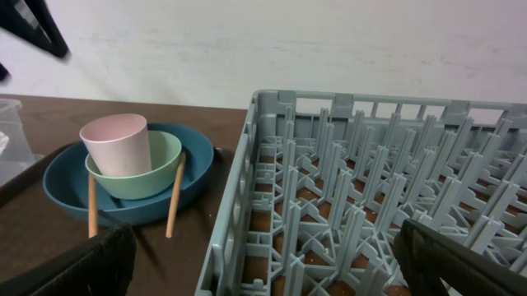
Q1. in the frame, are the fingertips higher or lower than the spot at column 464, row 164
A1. In the frame, the fingertips appear lower than the spot at column 464, row 164.

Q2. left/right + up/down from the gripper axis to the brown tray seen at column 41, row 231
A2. To line the gripper up with the brown tray seen at column 41, row 231 in its own frame, it should move 253 millimetres to the left and 143 millimetres down.

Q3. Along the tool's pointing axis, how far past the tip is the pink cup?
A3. In the gripper's forward direction, the gap from the tips to the pink cup measures 244 millimetres.

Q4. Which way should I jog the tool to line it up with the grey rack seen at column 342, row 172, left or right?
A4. Relative to the end effector, the grey rack falls on the right.

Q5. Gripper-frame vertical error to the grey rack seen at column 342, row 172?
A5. In the gripper's frame, the vertical correction needed to align with the grey rack seen at column 342, row 172 is 63 millimetres down.

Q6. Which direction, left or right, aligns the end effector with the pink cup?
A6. Relative to my fingers, the pink cup is on my left.

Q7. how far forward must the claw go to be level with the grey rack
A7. The fingertips would come level with the grey rack after a forward move of 161 millimetres.

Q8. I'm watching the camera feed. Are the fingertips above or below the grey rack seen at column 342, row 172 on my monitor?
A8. The fingertips appear below the grey rack seen at column 342, row 172 in the picture.

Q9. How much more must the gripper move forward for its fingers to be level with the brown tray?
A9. Along the gripper's pointing direction, the brown tray lies ahead of the fingertips by 162 millimetres.

